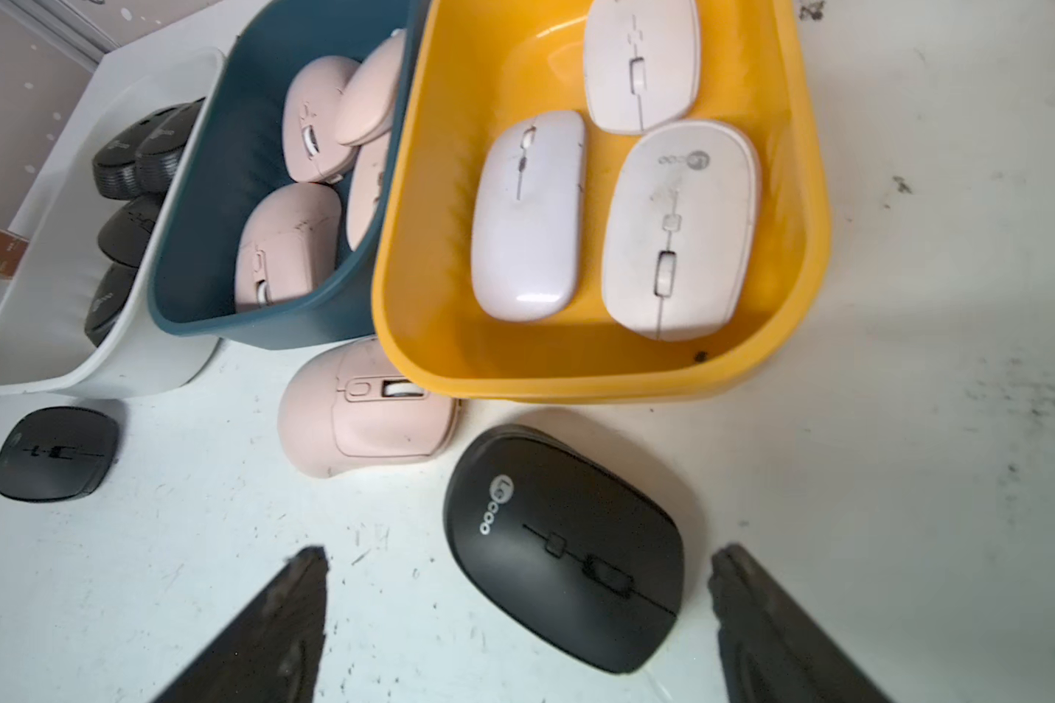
In a swap of the pink mouse seen at <359, 417> and the black mice seen at <565, 546>, is the pink mouse seen at <359, 417>'s trip across the image toward the left or right? Right
Suppose this picture is shown in a mirrored, selfie-style preview. Does the black mouse seen at <60, 448> appear on the right or left side of the pink mouse seen at <359, 417>? Right
If the black mouse seen at <60, 448> were moved to exactly where the pink mouse seen at <359, 417> is, would it look bigger in the photo? Yes
To keep a tool well away from the black mouse seen at <60, 448>, on which side of the black mice seen at <565, 546> should it wait, left or right in the image? Right
